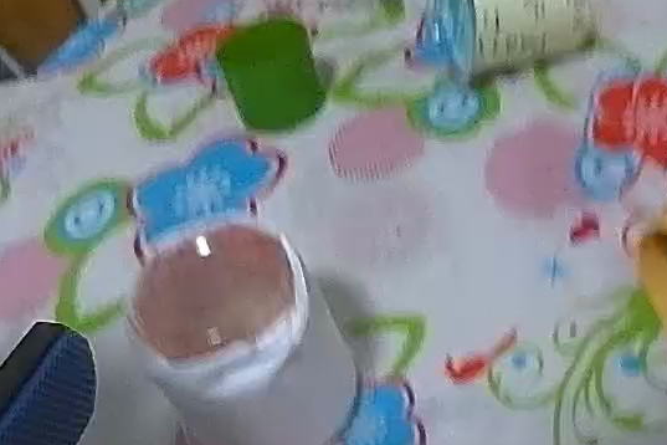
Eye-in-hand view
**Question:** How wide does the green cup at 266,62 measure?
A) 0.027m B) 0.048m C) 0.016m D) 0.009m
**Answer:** B

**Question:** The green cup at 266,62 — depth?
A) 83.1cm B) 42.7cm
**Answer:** B

